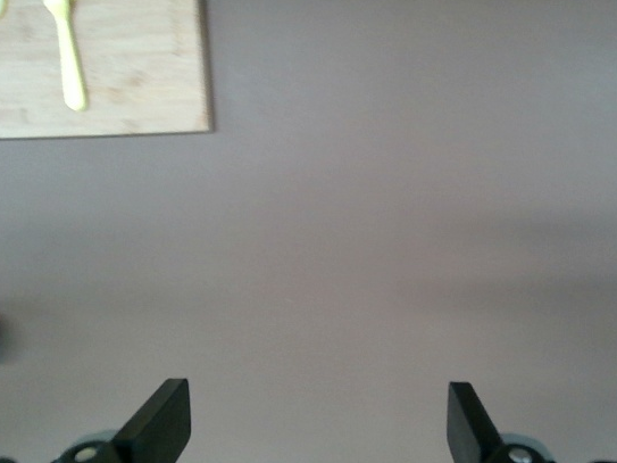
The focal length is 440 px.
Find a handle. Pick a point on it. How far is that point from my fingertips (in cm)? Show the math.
Where the fingertips would meet: pixel (323, 390), depth ≈ 16.4 cm
Handle: pixel (73, 83), depth ≈ 52.8 cm
Ahead = object depth − fingertip depth = 52.8 − 16.4 = 36.4 cm
Right of the fingertips ≈ -32.8 cm
Down from the fingertips ≈ -23.8 cm
Straight-line distance = √(ahead² + right² + down²) = √(36.4² + (-32.8)² + (-23.8)²) = 54.5 cm
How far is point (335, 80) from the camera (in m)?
0.520
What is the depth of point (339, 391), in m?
0.602
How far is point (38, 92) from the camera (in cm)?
53.8
